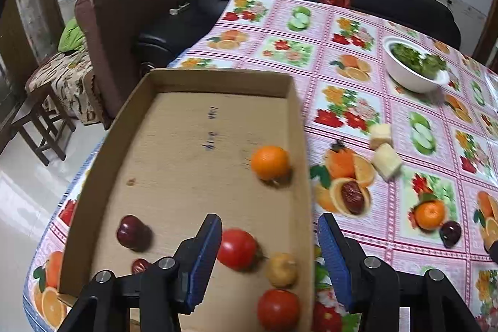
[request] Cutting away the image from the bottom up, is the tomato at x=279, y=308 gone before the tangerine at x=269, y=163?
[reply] yes
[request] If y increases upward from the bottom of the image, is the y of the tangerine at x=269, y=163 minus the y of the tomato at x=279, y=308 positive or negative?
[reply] positive
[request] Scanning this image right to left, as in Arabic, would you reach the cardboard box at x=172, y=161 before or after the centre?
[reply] after
